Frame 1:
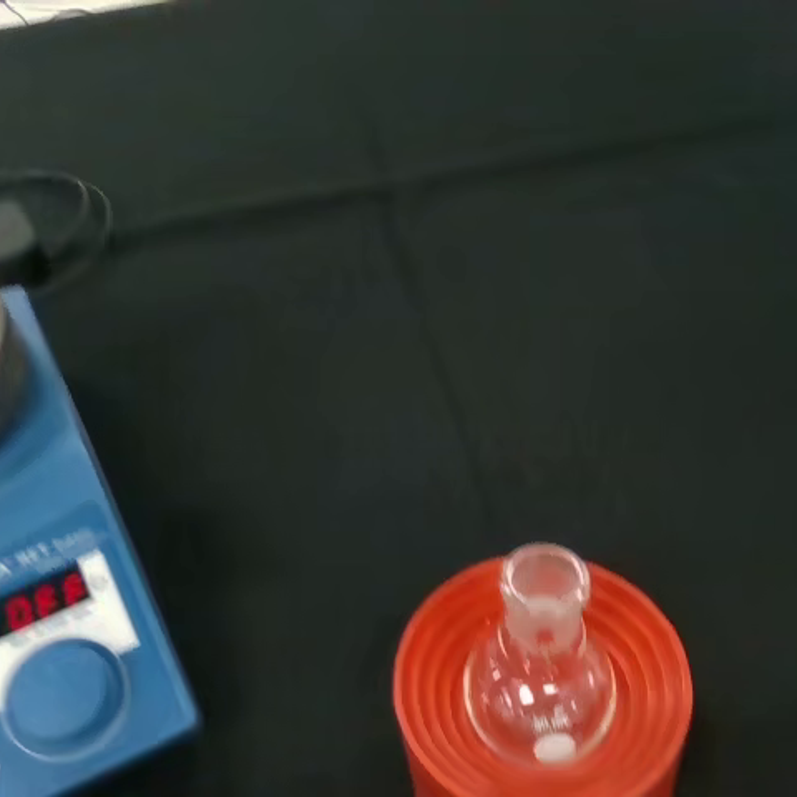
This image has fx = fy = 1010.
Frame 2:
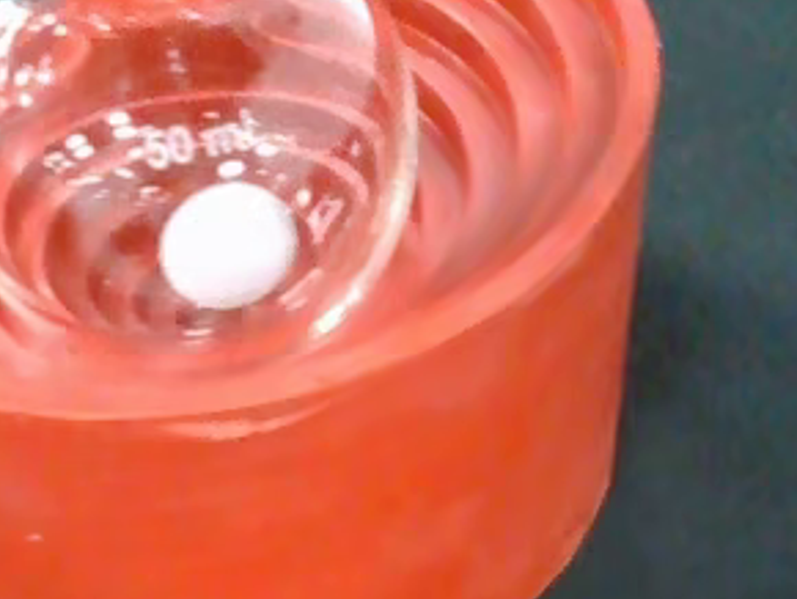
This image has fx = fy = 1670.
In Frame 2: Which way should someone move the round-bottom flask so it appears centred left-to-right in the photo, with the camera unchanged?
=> Right
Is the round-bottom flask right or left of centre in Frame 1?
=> Right
